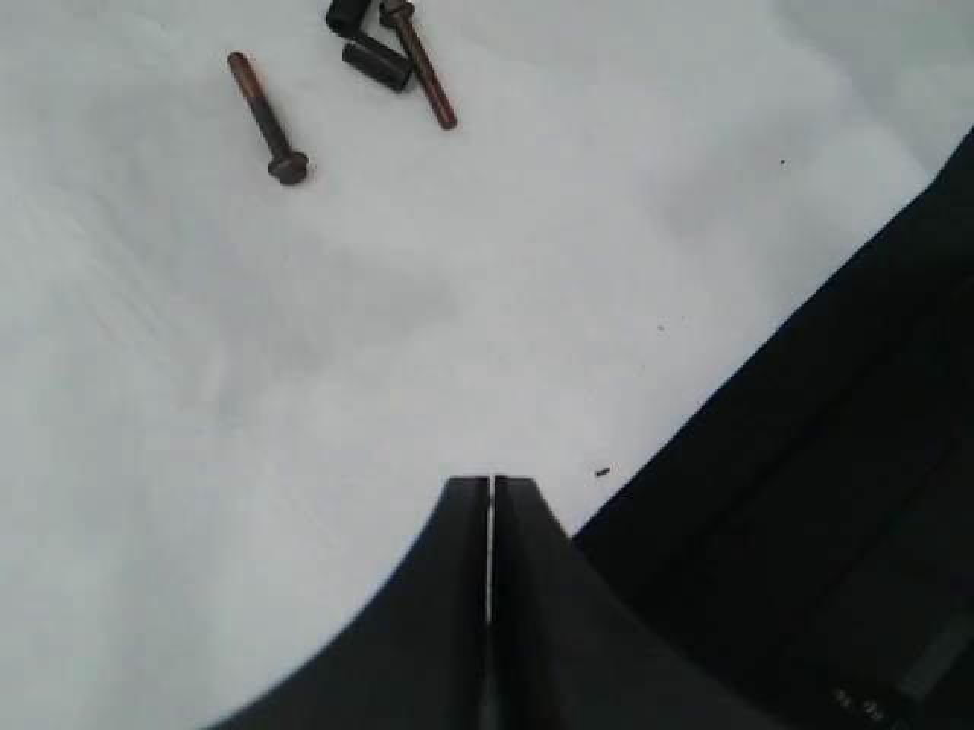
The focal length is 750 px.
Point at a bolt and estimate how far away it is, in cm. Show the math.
Location: (289, 166)
Edge pixels: (231, 71), (298, 181)
Apparent span = sqrt((298 - 231)^2 + (181 - 71)^2) = 129 px
Actual span: about 6.6 cm
Depth = focal length * actual span / apparent span = 750 * 6.6 / 129 = 38.4 cm
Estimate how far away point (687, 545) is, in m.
0.38
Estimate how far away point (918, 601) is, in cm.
40.4
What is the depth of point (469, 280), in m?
0.39
